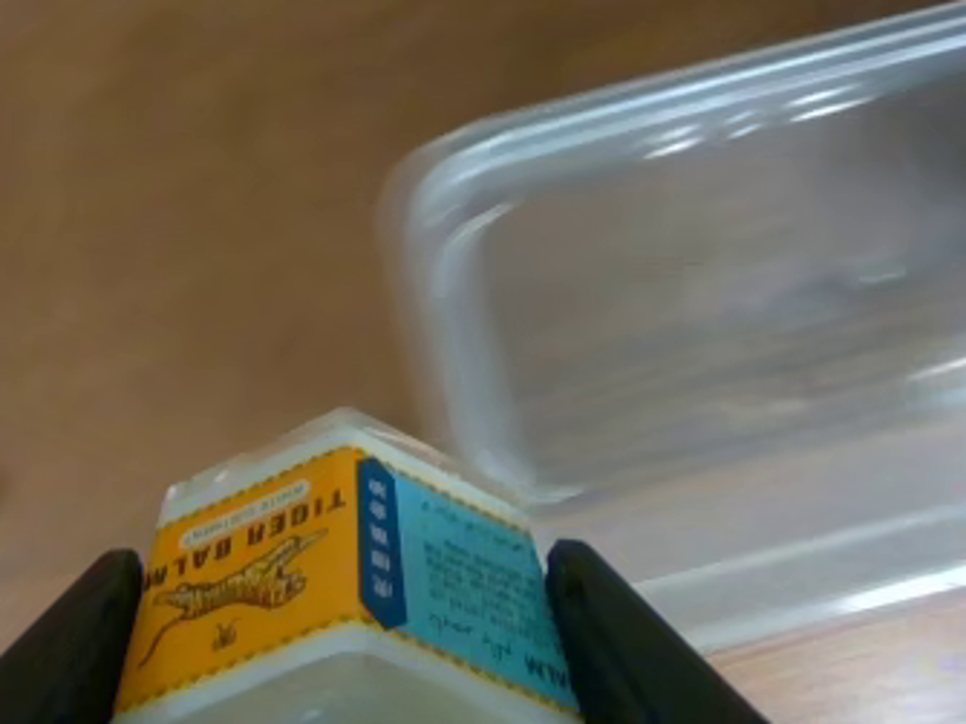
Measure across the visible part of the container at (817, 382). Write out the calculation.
Actual size: about 19.3 cm
Opposite edges: (818, 39), (952, 585)
Size in the image = sqrt((952 - 818)^2 + (585 - 39)^2) = 562 px
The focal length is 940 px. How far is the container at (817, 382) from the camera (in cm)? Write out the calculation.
Distance from the camera = focal length * actual size / size in the image = 940 * 19.3 / 562 = 32.3 cm
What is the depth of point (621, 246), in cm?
31.8
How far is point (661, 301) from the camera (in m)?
0.318
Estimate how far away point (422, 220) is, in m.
0.320
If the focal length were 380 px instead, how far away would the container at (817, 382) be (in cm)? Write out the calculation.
Distance from the camera = focal length * actual size / size in the image = 380 * 19.3 / 562 = 13.0 cm
